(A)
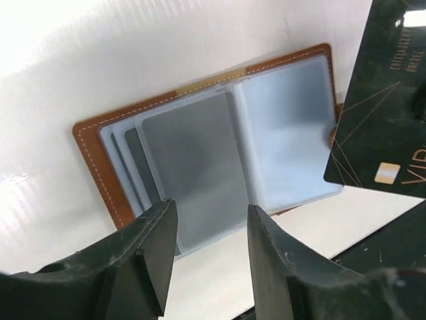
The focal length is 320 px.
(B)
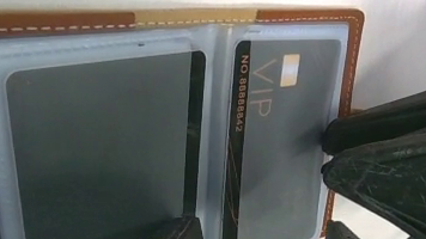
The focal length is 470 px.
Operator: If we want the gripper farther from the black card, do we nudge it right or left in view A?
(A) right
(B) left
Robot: B
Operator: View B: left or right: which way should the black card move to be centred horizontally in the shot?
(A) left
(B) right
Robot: A
